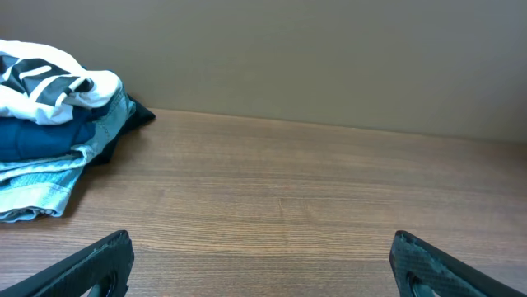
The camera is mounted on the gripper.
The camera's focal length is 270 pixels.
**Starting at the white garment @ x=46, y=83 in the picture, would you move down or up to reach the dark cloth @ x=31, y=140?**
Down.

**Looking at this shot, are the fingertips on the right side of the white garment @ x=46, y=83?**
Yes.

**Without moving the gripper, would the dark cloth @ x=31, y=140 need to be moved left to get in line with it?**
No.

